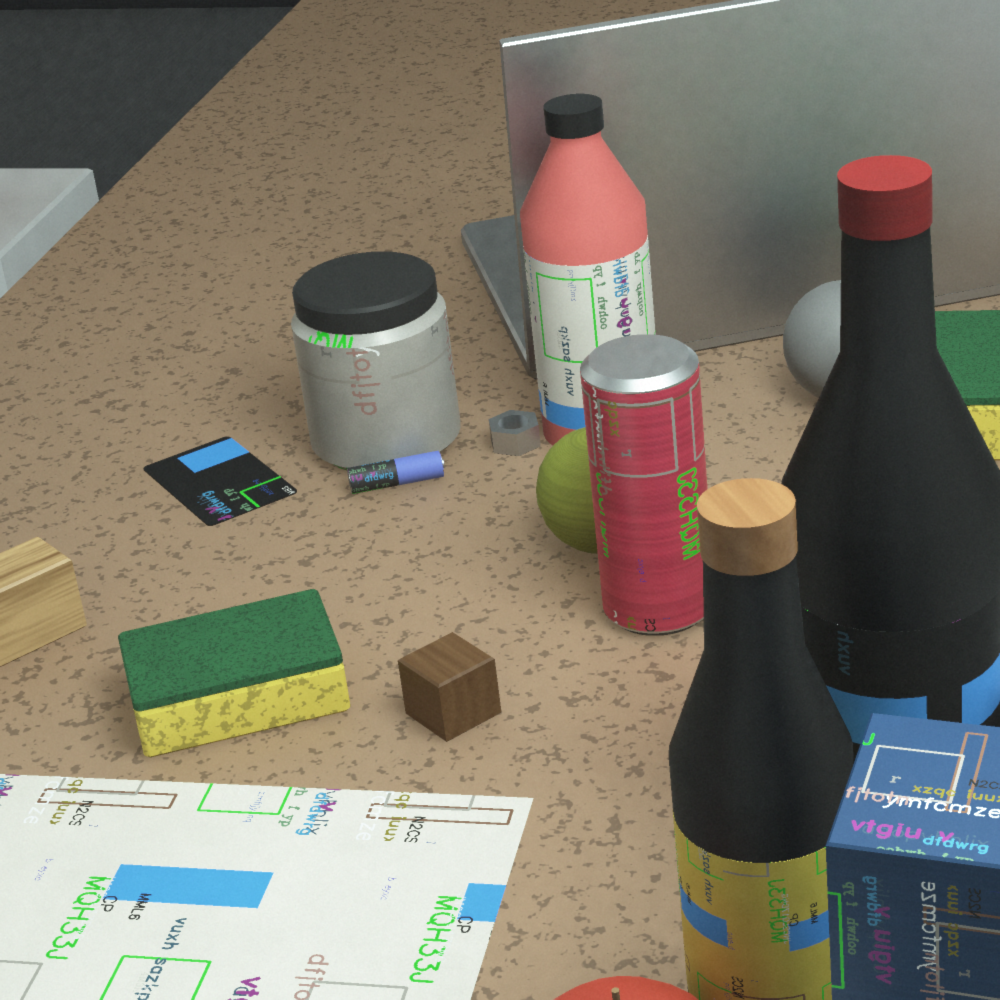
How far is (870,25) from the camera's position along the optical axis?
1.200m

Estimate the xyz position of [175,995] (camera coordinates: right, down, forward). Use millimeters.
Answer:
(-125, 191, 865)

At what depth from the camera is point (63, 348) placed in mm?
1396

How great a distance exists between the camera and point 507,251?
4.673 feet

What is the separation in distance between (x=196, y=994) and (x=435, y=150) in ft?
2.903

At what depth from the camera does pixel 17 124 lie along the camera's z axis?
3.674 meters

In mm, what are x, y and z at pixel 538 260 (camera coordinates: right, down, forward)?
(20, -124, 1161)

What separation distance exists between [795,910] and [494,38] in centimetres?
122.2

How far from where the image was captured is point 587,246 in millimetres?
1145

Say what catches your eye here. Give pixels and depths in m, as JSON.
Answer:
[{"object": "nut", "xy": [514, 432], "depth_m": 1.208}, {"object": "bottle", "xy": [581, 257], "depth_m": 1.147}]

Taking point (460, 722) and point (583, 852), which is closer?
point (583, 852)

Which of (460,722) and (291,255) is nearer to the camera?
(460,722)

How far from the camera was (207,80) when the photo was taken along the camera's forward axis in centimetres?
376.8

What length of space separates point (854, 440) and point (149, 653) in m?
0.400

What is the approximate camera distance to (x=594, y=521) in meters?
1.082

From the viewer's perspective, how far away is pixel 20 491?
123.8 cm

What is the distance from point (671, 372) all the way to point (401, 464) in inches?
9.67

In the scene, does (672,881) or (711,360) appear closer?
(672,881)
